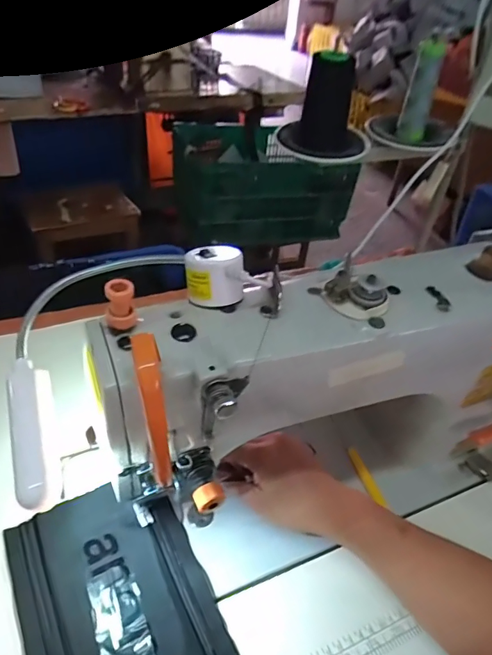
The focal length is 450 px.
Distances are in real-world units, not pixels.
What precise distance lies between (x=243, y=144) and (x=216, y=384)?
5.568 ft

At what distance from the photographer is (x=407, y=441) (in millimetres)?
486

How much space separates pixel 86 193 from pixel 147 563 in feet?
4.377

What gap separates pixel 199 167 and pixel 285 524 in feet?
4.335

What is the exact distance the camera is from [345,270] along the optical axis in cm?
33.5

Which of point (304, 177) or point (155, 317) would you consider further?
point (304, 177)

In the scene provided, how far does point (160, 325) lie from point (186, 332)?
0.058ft

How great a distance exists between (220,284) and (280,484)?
0.199 meters

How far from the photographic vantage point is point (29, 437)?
259mm

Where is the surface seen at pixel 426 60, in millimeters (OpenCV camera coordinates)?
(221, -328, 551)

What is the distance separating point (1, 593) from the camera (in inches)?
14.89

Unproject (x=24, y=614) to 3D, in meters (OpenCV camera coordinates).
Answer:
(-0.170, 0.220, 0.344)

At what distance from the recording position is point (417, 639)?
0.361 meters

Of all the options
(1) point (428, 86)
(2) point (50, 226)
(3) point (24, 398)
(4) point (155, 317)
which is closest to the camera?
(3) point (24, 398)

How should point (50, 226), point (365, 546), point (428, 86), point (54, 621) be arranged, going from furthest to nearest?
point (50, 226)
point (428, 86)
point (365, 546)
point (54, 621)

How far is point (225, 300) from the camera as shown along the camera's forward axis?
308 millimetres

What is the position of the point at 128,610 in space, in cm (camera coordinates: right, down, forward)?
(-9.0, 21.8, 34.6)

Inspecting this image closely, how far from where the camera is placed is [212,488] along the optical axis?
0.308m

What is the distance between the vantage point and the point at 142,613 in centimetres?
34.6

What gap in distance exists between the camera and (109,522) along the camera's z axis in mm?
403

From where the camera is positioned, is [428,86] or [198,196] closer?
[428,86]

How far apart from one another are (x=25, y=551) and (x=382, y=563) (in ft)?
0.989

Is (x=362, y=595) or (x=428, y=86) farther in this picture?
(x=428, y=86)
